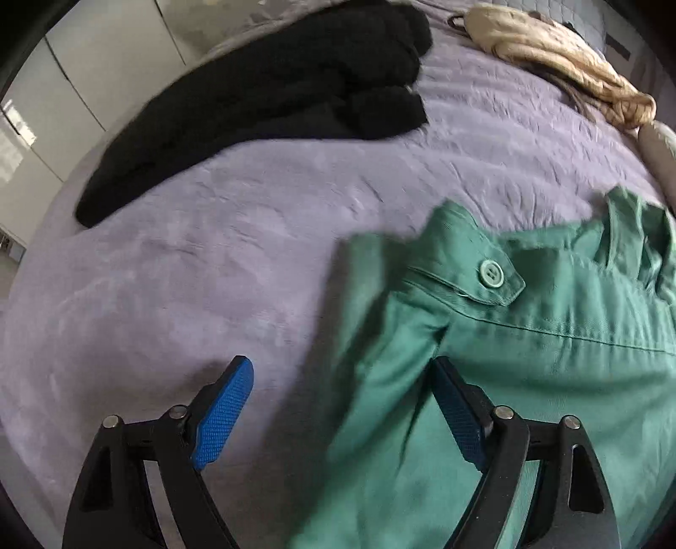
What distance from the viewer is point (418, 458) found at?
8.9 cm

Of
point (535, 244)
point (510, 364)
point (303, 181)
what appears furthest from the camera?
point (303, 181)

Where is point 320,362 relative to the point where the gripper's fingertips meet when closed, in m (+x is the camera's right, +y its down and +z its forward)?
(-0.008, 0.000, -0.013)

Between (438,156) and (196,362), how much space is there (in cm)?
20.0

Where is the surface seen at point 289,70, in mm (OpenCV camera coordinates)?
(-40, -175, 153)

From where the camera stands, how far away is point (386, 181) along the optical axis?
15.1 centimetres

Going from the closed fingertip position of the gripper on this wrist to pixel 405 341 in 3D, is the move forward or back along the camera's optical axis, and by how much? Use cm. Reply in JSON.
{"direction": "back", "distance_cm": 3.3}

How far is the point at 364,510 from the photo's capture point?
0.078 metres

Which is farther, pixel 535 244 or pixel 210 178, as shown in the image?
pixel 210 178

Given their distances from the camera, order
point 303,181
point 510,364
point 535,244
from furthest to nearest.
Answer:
point 303,181 → point 535,244 → point 510,364

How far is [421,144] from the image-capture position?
0.551 ft

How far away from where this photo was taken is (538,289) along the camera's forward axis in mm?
99

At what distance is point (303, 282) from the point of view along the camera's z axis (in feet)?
0.430

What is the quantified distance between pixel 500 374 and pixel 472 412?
3.9cm

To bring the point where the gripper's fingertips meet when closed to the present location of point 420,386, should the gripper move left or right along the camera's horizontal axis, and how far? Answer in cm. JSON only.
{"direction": "right", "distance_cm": 3.4}

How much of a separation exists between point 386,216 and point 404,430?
111 mm

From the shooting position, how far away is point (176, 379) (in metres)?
0.114

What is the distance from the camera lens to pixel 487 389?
0.318 ft

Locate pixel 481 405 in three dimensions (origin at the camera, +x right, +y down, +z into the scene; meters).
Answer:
(0.047, 0.039, 0.071)

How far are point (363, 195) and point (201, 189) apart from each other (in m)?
0.112

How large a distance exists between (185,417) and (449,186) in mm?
179

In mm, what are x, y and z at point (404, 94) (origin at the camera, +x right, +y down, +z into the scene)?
(55, -160, 167)

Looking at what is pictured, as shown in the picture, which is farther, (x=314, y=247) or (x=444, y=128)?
(x=444, y=128)

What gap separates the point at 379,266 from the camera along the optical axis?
0.122 m

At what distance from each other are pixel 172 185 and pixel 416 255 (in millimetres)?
184

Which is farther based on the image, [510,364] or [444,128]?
[444,128]

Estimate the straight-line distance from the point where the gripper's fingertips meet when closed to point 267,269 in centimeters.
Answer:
5.8
